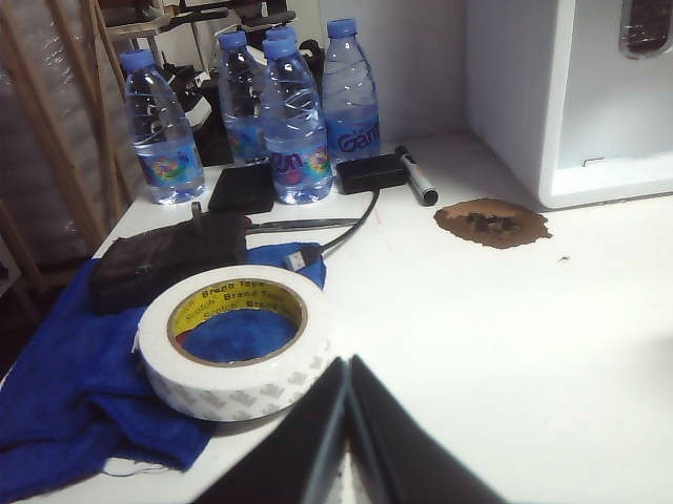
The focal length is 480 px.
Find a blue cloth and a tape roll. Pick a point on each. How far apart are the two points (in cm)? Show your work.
Blue cloth: at (80, 404), depth ~ 29.1 cm
Tape roll: at (256, 387), depth ~ 26.5 cm
Difference in the image plane ~ 11.2 cm
Depth difference = 29.1 - 26.5 = 2.6 cm
Total distance = sqrt(difference in the image plane**2 + depth difference**2) = sqrt(11.2**2 + 2.6**2) = 11.5 cm
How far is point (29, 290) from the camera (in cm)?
176.4
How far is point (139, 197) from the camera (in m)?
0.603
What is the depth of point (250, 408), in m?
0.265
